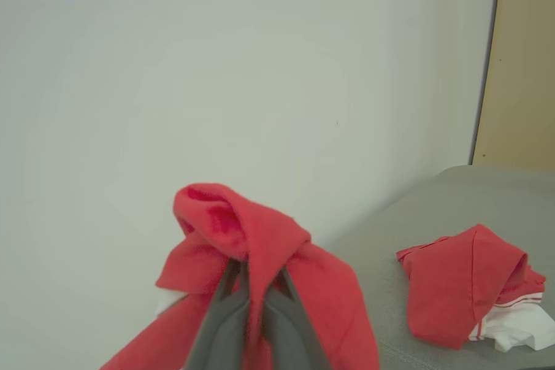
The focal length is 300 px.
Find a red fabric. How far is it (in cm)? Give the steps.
Location: (470, 272)
Edge pixels: (407, 314), (510, 244)
Apparent size = sqrt((510 - 407)^2 + (314 - 244)^2) = 125 px
Physical size: about 16.3 cm
Depth = focal length * physical size / apparent size = 300 * 16.3 / 125 = 39.1 cm
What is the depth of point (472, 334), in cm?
38.2
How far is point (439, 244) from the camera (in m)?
0.462
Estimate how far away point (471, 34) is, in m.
1.146
